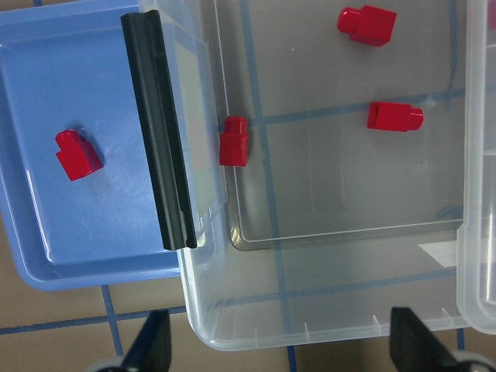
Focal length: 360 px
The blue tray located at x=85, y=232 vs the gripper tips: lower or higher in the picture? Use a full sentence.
The blue tray located at x=85, y=232 is higher in the picture.

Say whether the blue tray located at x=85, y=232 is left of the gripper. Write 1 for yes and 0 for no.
1

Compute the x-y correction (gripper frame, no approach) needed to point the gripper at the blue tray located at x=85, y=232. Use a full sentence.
The in-plane displacement from the gripper axis to the blue tray located at x=85, y=232 amounts to 22.7cm left and 3.5cm down.

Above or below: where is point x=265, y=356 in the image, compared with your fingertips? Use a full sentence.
In the image, point x=265, y=356 is below the fingertips.

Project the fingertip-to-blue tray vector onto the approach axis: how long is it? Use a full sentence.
Moving straight along its axis, the tool tip reaches the level of the blue tray after 30.1cm.

